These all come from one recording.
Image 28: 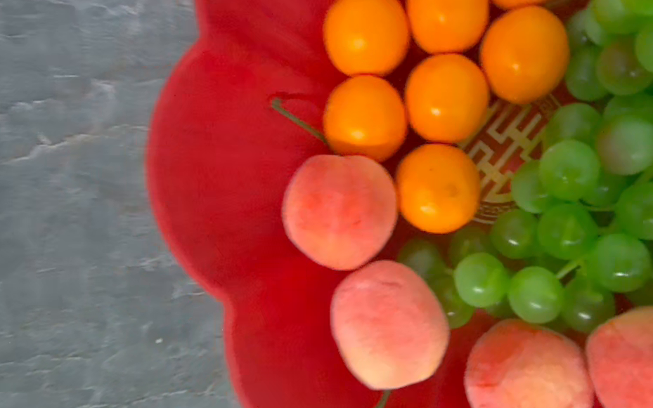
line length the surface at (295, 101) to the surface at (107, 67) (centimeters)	10
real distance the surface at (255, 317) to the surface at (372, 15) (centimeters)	11
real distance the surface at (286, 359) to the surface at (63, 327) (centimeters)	13
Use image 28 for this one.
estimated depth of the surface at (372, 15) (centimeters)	18
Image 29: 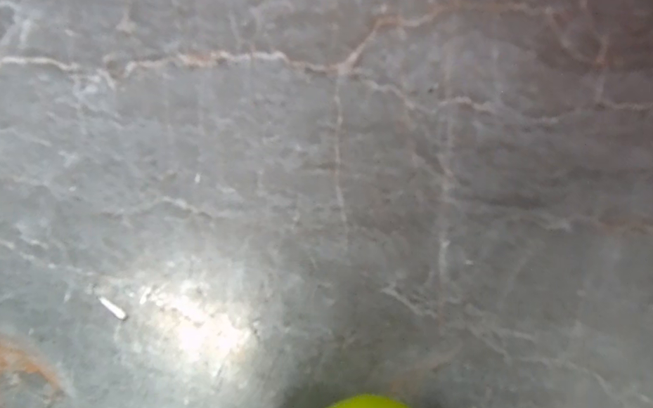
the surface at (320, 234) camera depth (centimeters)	9
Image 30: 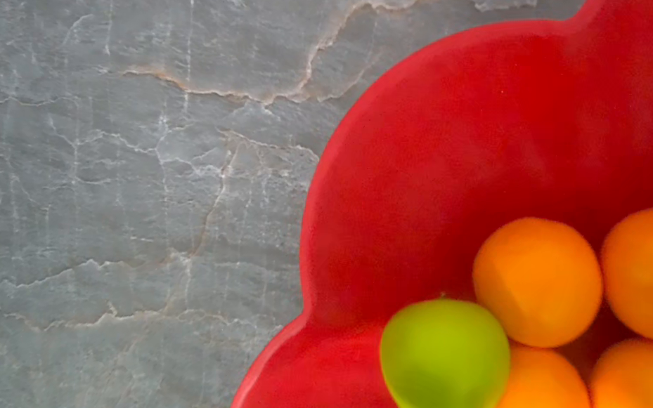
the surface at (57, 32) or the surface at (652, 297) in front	surface at (652, 297)
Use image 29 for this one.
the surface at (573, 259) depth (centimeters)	8
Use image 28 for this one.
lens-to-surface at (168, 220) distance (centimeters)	17
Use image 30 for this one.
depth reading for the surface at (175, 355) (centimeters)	19
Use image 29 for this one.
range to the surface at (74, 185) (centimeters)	9
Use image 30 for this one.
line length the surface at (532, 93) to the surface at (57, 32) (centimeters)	20
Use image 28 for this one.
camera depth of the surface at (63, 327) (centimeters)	24
